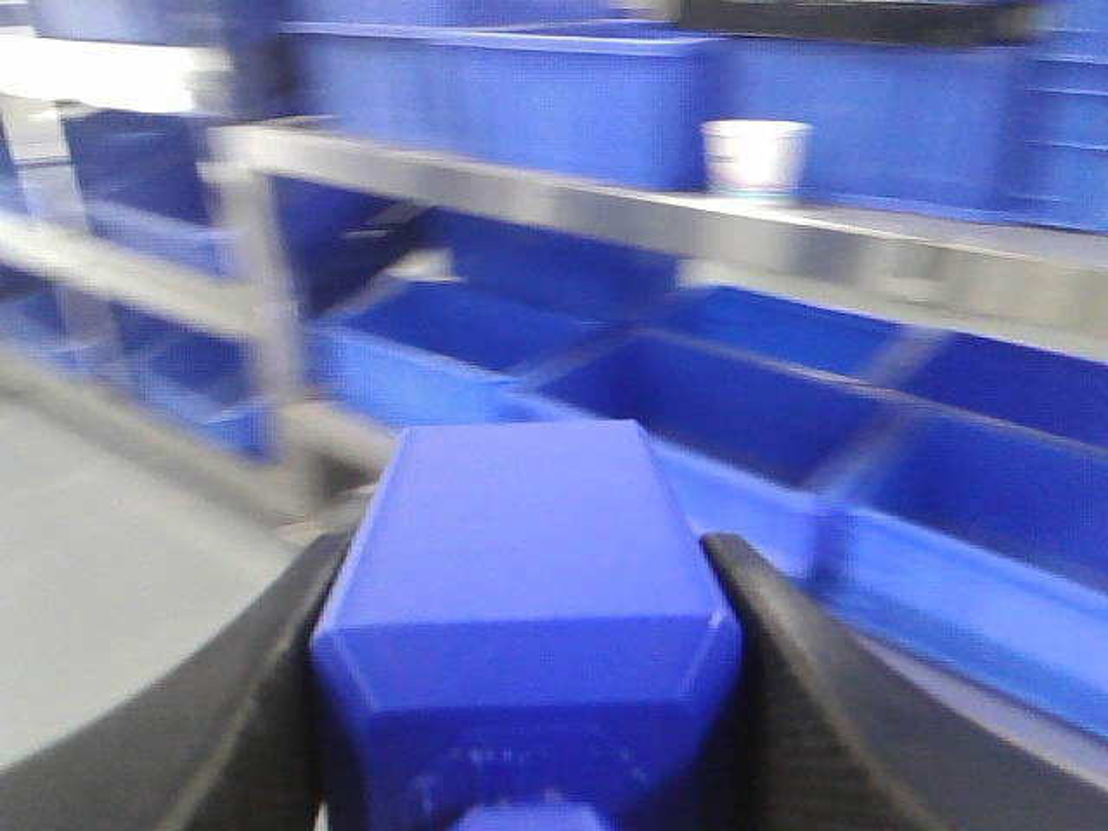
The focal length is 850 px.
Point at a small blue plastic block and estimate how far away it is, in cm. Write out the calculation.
Location: (525, 644)
Edges: (319, 625), (738, 625)
Apparent size = 738 - 319 = 419 px
Physical size ≈ 4.5 cm
Depth = focal length · physical size / apparent size = 850 · 4.5 / 419 = 9.1 cm
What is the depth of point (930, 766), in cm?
6.5
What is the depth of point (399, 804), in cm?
8.8
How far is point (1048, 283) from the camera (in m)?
0.80
